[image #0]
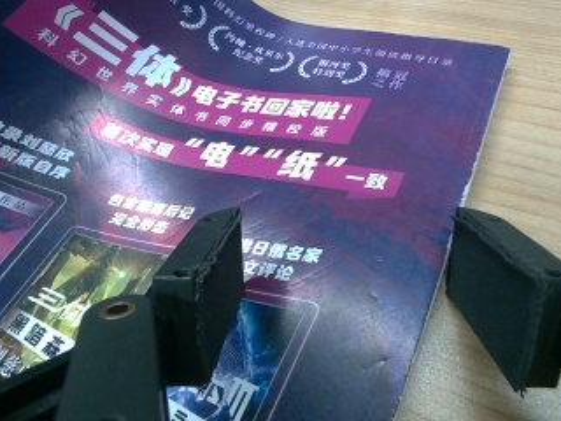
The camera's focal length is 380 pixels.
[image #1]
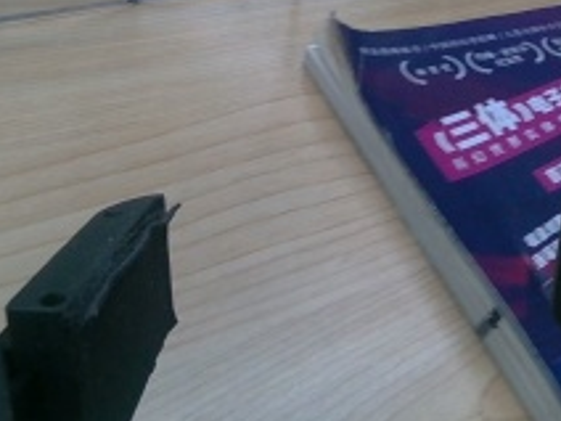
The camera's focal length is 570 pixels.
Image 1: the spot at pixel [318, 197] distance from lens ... 19.6 cm.
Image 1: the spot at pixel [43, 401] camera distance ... 6.9 cm.
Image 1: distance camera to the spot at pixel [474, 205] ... 18.6 cm.
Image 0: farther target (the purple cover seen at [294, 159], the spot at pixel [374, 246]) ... The purple cover seen at [294, 159].
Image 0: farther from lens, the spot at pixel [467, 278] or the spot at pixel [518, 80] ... The spot at pixel [518, 80].
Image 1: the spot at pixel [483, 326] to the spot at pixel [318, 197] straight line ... 6.7 cm.
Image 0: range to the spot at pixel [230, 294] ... 8.4 cm.
